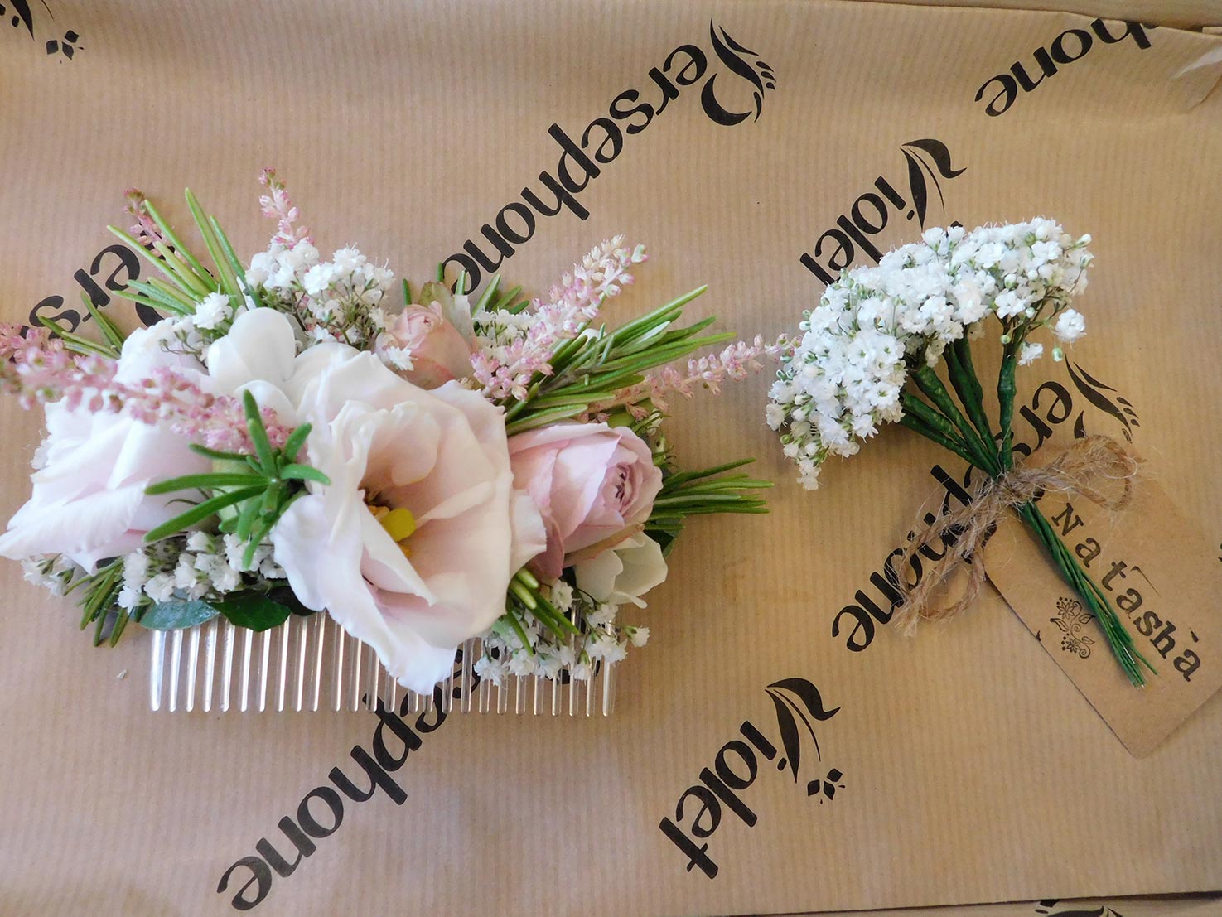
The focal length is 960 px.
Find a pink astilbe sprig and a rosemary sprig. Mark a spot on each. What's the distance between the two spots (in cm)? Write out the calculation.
Pink astilbe sprig: pixel (696, 376), depth ~ 18.1 cm
Rosemary sprig: pixel (607, 365), depth ~ 17.3 cm
Offset across the image ~ 1.7 cm
Depth offset = 18.1 - 17.3 = 0.8 cm
Total distance = sqrt(offset across the image**2 + depth offset**2) = sqrt(1.7**2 + 0.8**2) = 1.9 cm
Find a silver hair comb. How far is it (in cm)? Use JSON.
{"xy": [336, 677], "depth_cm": 19.1}
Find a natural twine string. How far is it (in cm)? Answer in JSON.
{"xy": [992, 507], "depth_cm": 20.8}
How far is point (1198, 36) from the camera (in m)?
0.232
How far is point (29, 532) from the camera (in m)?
0.144
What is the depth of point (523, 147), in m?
0.217
